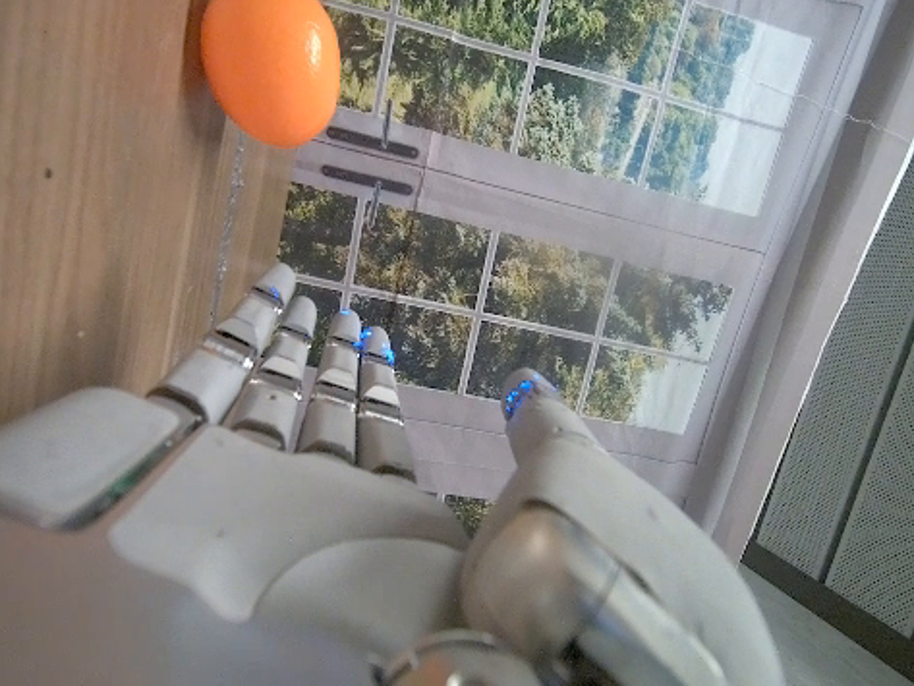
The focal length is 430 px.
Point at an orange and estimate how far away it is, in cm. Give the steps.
Location: (269, 62)
Edge pixels: (203, 69), (339, 69)
Apparent span = 339 - 203 = 136 px
Physical span ~ 6.9 cm
Distance = focal length * physical span / apparent span = 430 * 6.9 / 136 = 21.8 cm
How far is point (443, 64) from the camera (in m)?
0.594
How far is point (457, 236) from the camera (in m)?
0.638
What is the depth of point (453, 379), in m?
0.678
